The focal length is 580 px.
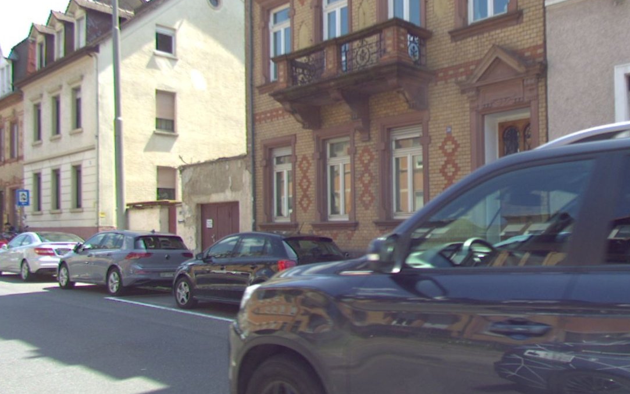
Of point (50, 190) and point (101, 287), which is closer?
point (101, 287)

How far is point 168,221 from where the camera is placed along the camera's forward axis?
20.4m

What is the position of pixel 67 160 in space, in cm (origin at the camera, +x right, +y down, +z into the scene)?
(-1046, -151, 2675)

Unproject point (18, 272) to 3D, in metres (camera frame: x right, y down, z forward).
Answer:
(-8.38, 2.12, 17.99)

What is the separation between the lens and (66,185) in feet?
88.0

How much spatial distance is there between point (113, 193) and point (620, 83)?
20.7 metres

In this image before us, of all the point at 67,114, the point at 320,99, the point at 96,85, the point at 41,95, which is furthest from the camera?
the point at 41,95

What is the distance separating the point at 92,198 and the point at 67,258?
10028 mm

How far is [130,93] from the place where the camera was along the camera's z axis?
83.6 feet

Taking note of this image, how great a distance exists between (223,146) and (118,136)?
22.3ft

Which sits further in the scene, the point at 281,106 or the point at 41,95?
the point at 41,95

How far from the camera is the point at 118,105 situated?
25.2m

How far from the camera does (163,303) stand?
12409mm

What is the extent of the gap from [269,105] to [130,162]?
11.5 metres

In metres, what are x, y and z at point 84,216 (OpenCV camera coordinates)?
(-9.26, 0.77, 25.28)

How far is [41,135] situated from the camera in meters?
29.2

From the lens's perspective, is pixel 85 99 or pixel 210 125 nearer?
pixel 85 99

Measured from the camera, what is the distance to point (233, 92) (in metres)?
28.7

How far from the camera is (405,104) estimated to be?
1225cm

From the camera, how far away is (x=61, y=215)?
2709 centimetres

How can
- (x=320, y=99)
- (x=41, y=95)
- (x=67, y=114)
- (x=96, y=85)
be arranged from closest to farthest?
(x=320, y=99) < (x=96, y=85) < (x=67, y=114) < (x=41, y=95)

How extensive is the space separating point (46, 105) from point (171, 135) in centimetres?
673

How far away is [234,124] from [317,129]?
1509cm
